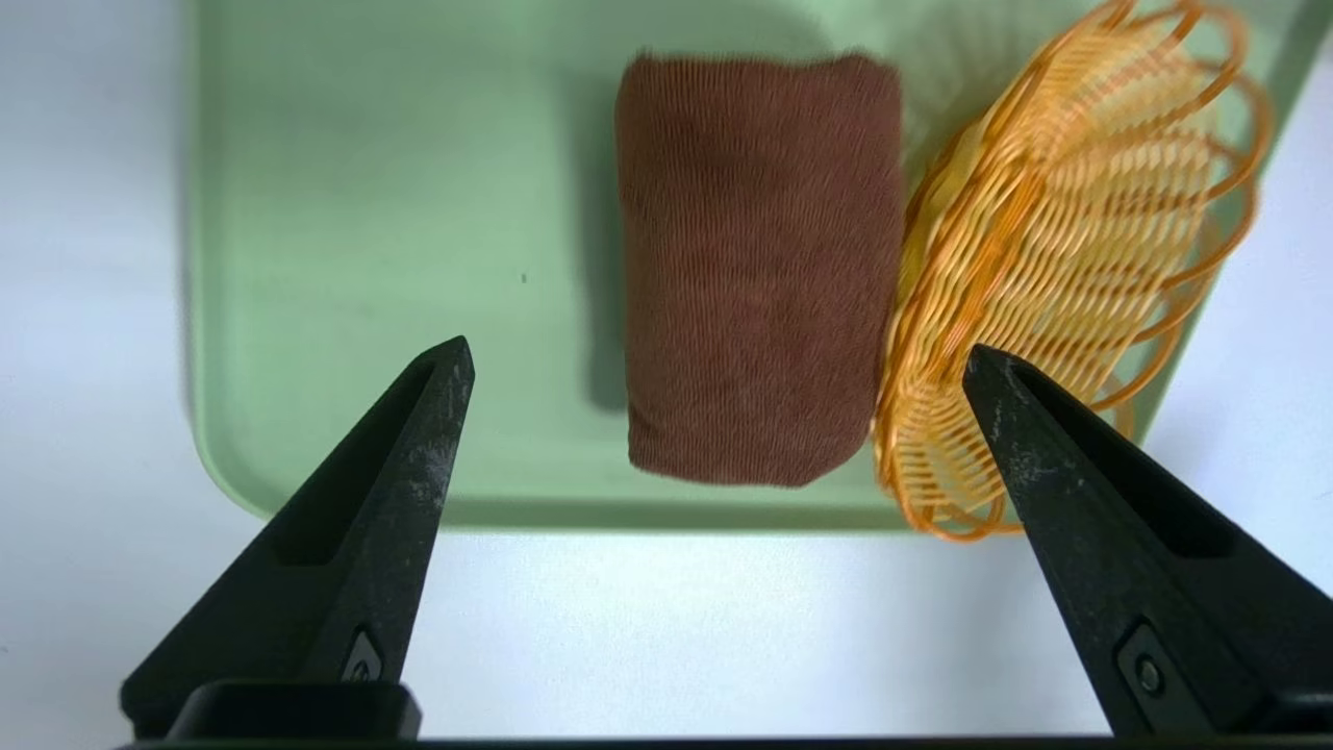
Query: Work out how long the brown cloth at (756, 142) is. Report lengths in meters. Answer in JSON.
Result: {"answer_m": 0.119}
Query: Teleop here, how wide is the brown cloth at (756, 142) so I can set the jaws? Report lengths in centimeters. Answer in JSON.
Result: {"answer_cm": 8.0}
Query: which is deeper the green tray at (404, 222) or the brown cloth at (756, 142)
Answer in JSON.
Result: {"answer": "green tray"}
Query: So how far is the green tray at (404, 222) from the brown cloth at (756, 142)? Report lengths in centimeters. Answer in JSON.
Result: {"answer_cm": 10.8}
